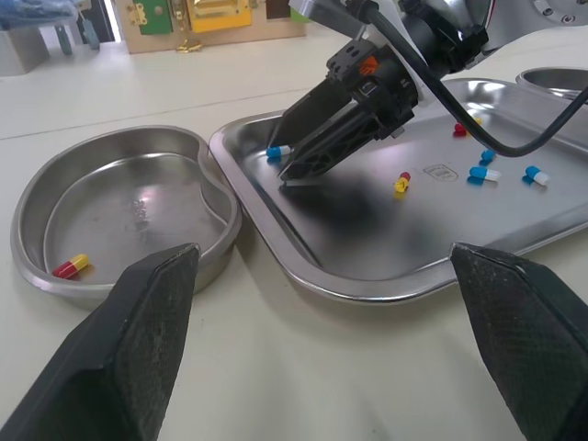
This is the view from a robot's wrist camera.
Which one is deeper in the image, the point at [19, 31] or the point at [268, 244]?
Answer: point at [19, 31]
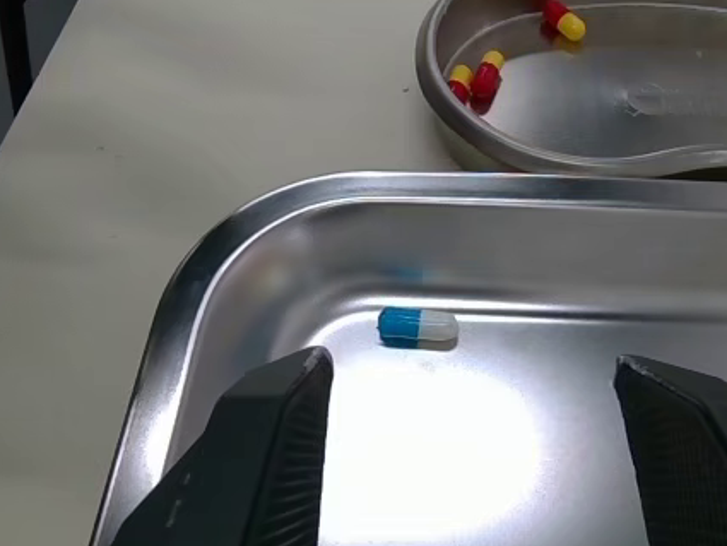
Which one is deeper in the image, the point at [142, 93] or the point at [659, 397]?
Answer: point at [142, 93]
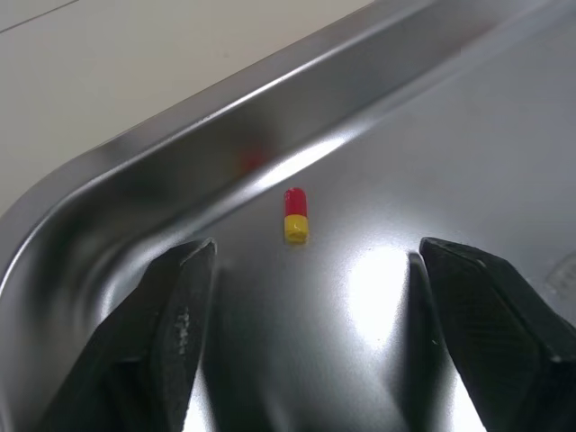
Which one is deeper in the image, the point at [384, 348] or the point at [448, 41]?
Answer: point at [448, 41]
